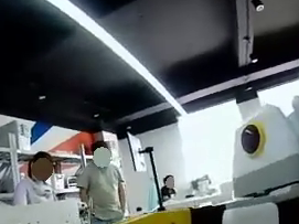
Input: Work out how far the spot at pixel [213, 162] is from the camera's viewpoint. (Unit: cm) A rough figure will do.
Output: 549 cm
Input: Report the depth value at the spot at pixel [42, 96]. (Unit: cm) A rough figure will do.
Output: 347 cm
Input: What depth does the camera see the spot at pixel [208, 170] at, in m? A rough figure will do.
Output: 5.47 m
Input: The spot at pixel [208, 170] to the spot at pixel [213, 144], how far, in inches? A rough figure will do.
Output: 26 in
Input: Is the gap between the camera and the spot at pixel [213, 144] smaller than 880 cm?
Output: yep
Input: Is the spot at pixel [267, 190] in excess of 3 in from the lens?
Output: yep
